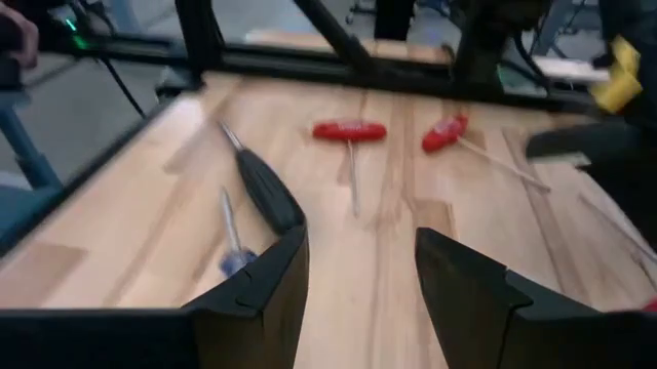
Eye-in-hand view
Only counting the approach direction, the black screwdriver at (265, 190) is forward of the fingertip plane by 14 cm.
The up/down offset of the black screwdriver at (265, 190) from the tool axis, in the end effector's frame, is 4 cm down.
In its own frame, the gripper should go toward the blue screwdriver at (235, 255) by 7 cm to the left and 6 cm down.
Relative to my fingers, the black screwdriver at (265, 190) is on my left.
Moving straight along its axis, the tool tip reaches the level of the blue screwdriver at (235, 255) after 9 cm.
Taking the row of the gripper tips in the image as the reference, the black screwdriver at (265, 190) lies above it.
